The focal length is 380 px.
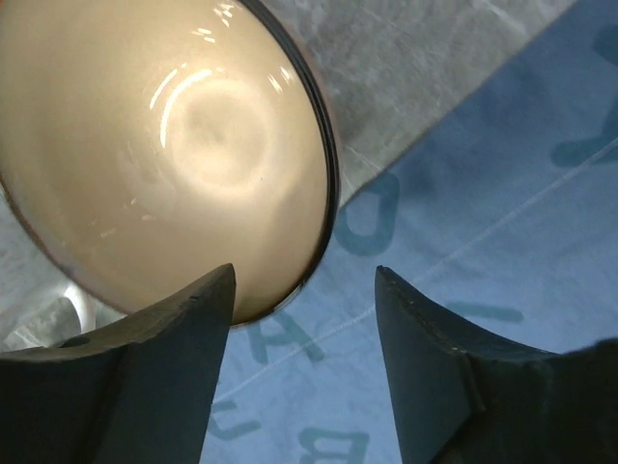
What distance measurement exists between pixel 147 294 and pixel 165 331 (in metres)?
0.081

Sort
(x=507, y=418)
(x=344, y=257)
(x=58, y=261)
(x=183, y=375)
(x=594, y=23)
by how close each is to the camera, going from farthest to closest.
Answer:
(x=344, y=257), (x=58, y=261), (x=594, y=23), (x=183, y=375), (x=507, y=418)

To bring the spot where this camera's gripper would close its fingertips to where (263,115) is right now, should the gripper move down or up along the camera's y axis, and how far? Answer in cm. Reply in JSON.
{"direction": "up", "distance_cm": 6.7}

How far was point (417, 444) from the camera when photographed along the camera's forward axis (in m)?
0.085

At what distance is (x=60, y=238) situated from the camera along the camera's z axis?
15.1 centimetres

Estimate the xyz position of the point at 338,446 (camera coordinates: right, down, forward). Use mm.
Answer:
(15, 144, 252)

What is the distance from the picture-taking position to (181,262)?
16.6 centimetres

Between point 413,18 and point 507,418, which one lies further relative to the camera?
point 413,18

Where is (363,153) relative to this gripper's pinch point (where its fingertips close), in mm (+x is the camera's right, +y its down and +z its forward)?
(27, -53, 21)

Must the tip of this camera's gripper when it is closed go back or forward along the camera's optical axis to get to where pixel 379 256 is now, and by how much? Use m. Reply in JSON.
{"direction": "forward", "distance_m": 0.037}

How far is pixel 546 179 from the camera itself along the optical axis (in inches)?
6.05

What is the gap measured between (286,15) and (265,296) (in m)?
0.113

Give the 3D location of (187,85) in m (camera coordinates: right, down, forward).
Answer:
(-0.055, -0.062, 0.161)

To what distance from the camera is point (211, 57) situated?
150mm

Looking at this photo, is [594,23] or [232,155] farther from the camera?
[232,155]

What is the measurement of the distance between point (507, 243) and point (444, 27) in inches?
3.69

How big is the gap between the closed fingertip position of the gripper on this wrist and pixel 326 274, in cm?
5.1

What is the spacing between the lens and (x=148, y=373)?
76 millimetres

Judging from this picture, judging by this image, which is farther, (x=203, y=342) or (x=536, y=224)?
(x=536, y=224)

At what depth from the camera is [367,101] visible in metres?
0.161

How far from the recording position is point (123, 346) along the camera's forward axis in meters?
0.072

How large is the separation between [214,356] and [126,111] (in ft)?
0.352

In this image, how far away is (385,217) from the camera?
178mm

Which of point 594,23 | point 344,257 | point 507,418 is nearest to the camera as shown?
point 507,418

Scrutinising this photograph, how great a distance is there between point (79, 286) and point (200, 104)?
91mm

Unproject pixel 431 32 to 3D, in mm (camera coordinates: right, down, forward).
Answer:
(44, -76, 145)
